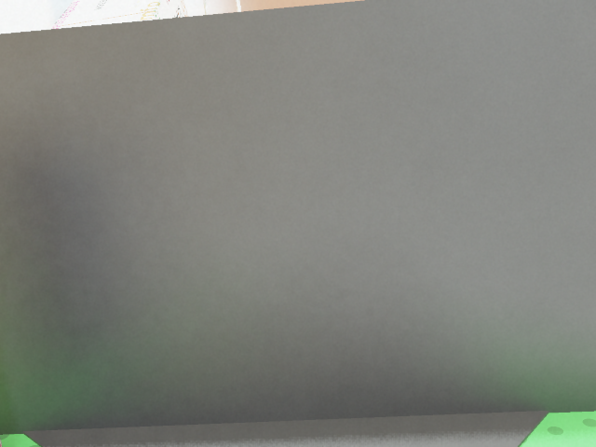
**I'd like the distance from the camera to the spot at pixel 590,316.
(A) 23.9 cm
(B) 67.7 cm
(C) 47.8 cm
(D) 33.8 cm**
A

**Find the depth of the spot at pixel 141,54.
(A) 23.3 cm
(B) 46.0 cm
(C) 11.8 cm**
A

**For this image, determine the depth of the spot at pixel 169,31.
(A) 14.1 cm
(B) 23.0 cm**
B

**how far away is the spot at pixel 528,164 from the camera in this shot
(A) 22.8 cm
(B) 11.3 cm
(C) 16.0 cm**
A

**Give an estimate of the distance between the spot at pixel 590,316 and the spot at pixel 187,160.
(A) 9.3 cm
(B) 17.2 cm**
B

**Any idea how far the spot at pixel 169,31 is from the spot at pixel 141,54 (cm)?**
1.4 cm.

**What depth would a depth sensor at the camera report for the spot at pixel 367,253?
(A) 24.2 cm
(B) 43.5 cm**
A

